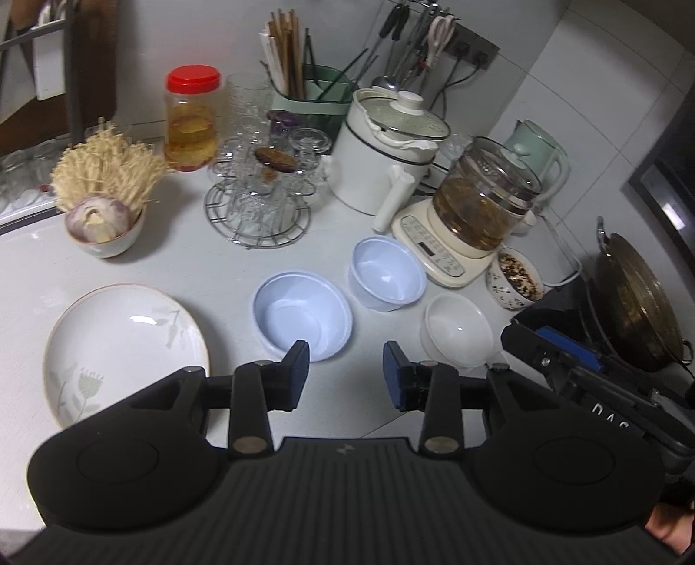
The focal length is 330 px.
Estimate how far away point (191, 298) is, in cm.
37.4
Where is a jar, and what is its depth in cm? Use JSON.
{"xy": [191, 97], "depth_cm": 41.3}
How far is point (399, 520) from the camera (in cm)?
4.0
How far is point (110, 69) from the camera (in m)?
0.32
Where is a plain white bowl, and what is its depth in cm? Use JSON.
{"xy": [295, 304], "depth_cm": 42.6}
